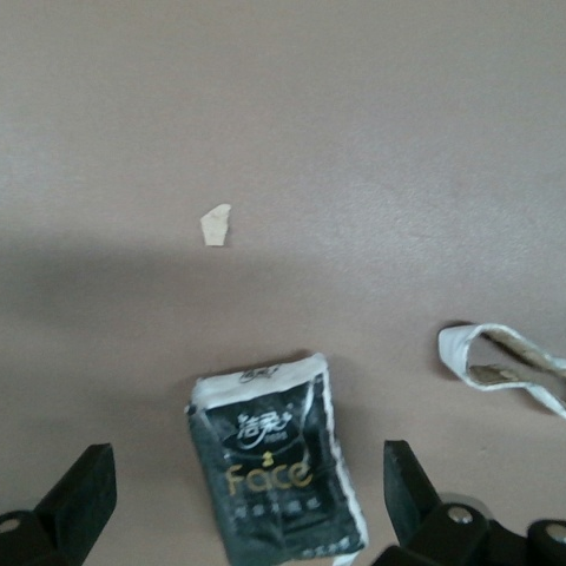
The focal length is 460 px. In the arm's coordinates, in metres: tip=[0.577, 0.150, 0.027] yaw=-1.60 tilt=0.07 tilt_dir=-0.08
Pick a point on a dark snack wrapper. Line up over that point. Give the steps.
Dark snack wrapper: pixel (272, 472)
Where the gripper would land: (250, 450)
Error right in the image: about 0.008 m
Error up in the image: about -0.007 m
Image right, in the arm's axes = (cos(yaw), sin(yaw)) = (cos(-1.60), sin(-1.60)) = (-0.029, -1.000)
Image up, in the arm's axes = (-sin(yaw), cos(yaw)) = (1.000, -0.029)
Move = error right * image right + error up * image up = 0.008 * (-0.029, -1.000) + (-0.007) * (1.000, -0.029) = (-0.007, -0.008) m
Target = tip + move = (0.577, 0.150) + (-0.007, -0.008) = (0.570, 0.142) m
Distance to move = sqrt((-0.007)^2 + (-0.008)^2) = 0.011 m
Already lined up (within 0.02 m)? 0.011 < 0.02, so yes
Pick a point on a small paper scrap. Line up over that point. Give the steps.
Small paper scrap: pixel (214, 224)
Where the gripper would land: (250, 450)
Error right in the image: about -0.014 m
Error up in the image: about 0.084 m
Image right, in the arm's axes = (cos(yaw), sin(yaw)) = (cos(-1.60), sin(-1.60)) = (-0.029, -1.000)
Image up, in the arm's axes = (-sin(yaw), cos(yaw)) = (1.000, -0.029)
Move = error right * image right + error up * image up = -0.014 * (-0.029, -1.000) + 0.084 * (1.000, -0.029) = (0.084, 0.012) m
Target = tip + move = (0.577, 0.150) + (0.084, 0.012) = (0.661, 0.162) m
Distance to move = sqrt(0.084^2 + 0.012^2) = 0.085 m
Already lined up (within 0.02 m)? 0.085 >= 0.02, so no
